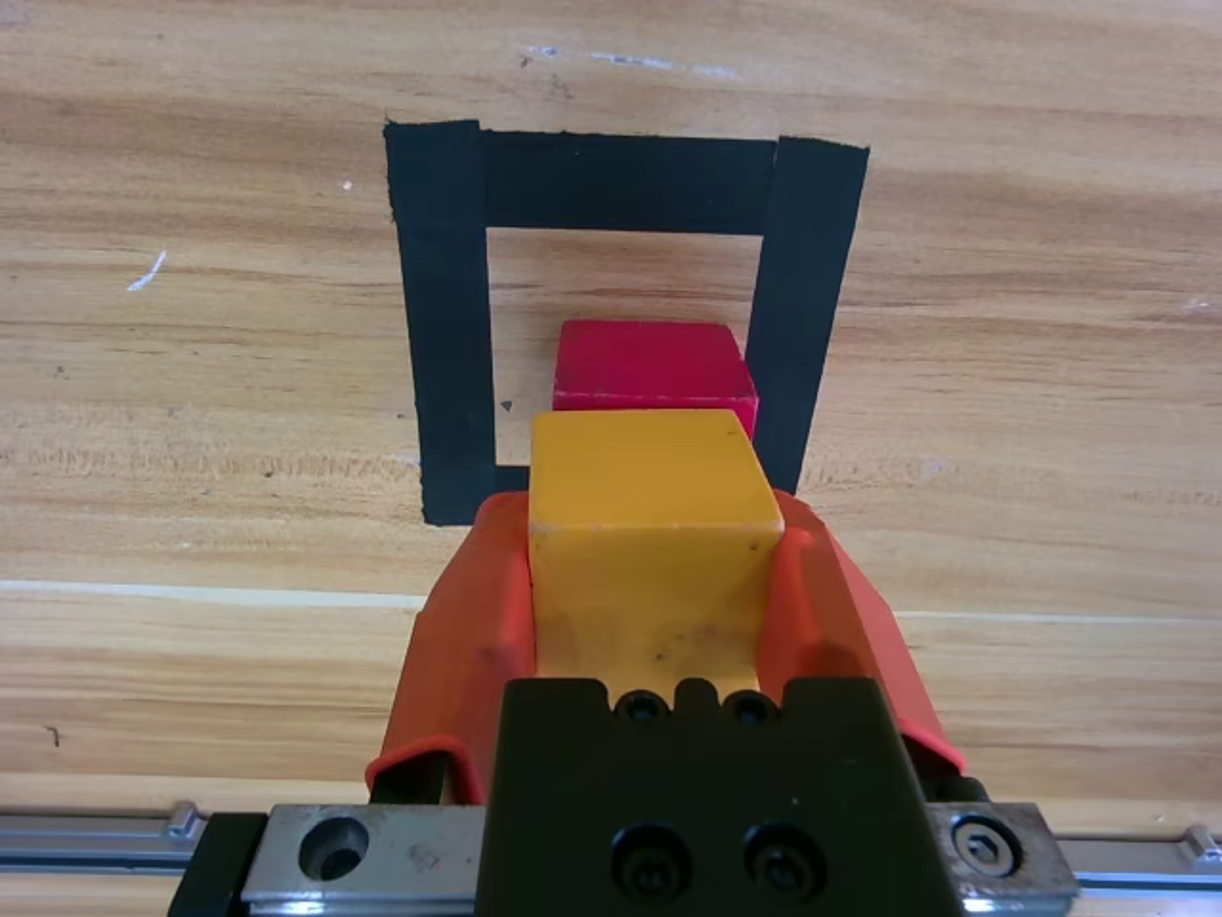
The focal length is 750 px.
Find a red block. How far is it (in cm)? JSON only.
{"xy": [613, 363], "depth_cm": 15.5}
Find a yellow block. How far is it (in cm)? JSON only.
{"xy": [655, 516], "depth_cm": 11.7}
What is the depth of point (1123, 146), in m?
0.158
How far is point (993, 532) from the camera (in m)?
0.212
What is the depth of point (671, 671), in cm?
13.3
